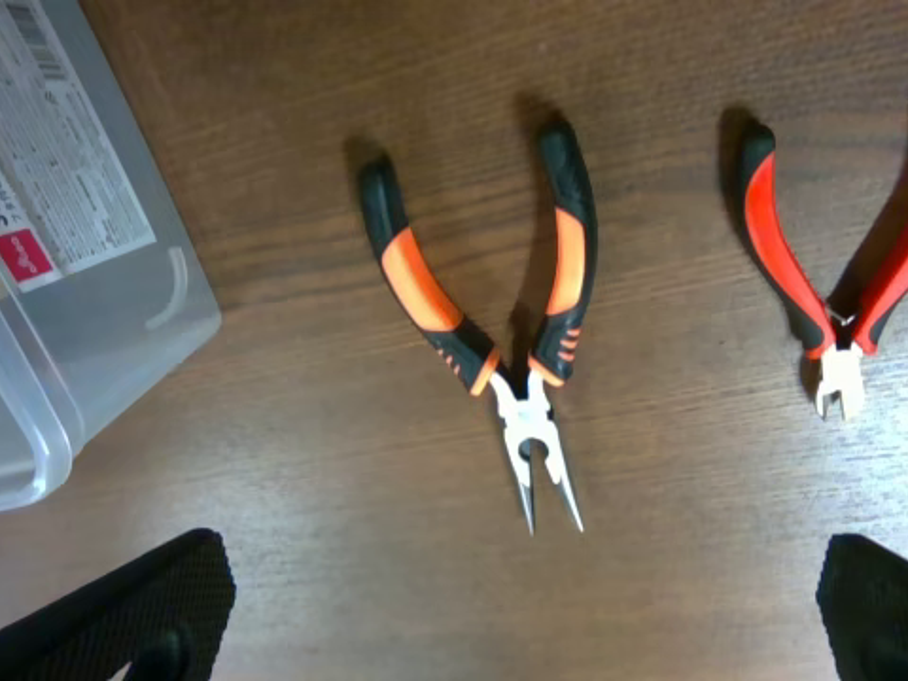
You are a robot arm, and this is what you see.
Relative to the jaws, the side-to-side position of the pliers at pixel 460,341 is 2.4 cm left.
Straight-line range from the fingertips to the white label at pixel 2,65: 19.7 cm.
The axial distance from the jaws to the pliers at pixel 460,341 is 13.0 cm.
